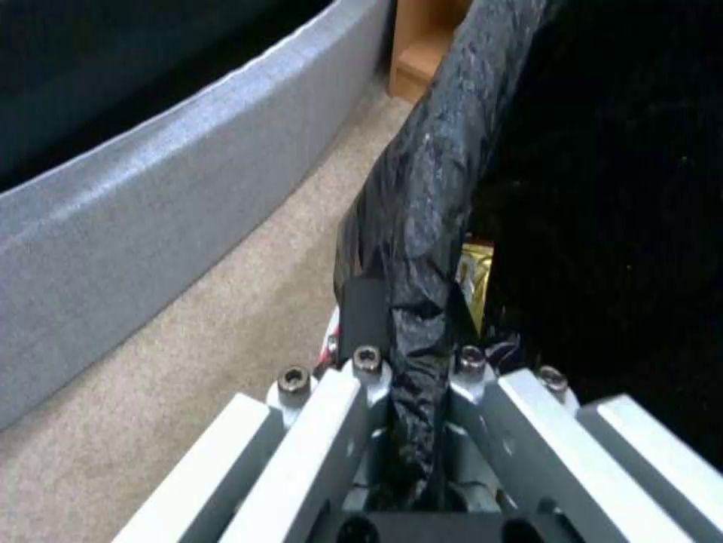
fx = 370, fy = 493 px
Q: Depth estimate for the surface at 300,207, please. (in centimetres) Just the number.
A: 61.7
Q: How far back from the lens is the surface at 462,58? (in centimetres) Just the number.
A: 10.8
Q: how far away is the surface at 133,162 from the camera in this shot
(in centimetres) Just the number.
A: 38.1
Q: From where this photo was taken, how far away is the surface at 239,191? (in centimetres) Just the number.
A: 50.9
Q: For this image, determine the depth of the surface at 225,317. (in centimetres) Just the number.
A: 49.9
